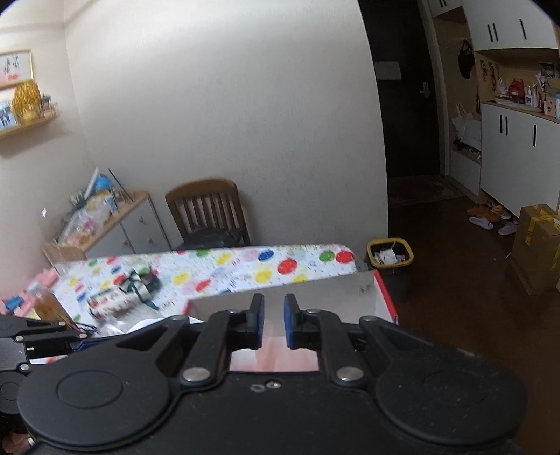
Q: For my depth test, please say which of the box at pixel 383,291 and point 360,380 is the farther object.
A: the box at pixel 383,291
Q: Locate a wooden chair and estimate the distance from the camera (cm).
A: 210,210, 140.1cm
